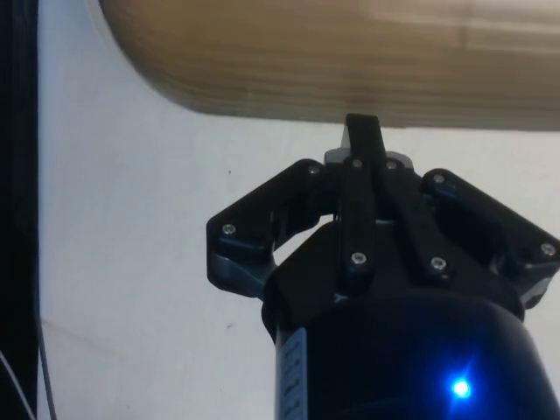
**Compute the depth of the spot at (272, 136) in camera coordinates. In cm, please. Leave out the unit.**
50.6

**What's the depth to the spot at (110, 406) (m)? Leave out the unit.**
0.736

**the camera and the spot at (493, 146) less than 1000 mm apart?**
yes

